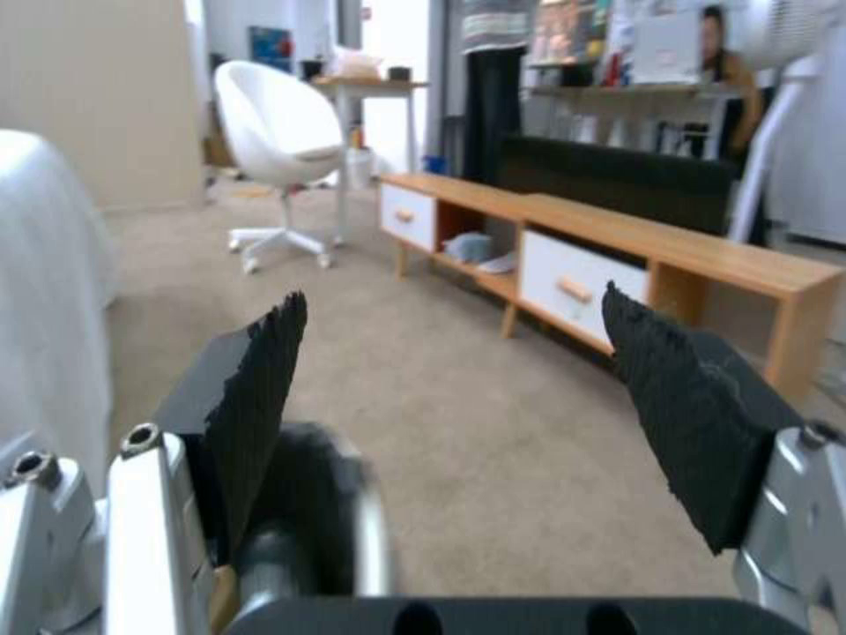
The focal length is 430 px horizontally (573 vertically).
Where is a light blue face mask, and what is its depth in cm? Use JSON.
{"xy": [468, 248], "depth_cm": 180.4}
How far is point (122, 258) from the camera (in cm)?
230.7
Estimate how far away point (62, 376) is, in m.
0.814
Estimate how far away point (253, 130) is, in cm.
201.4
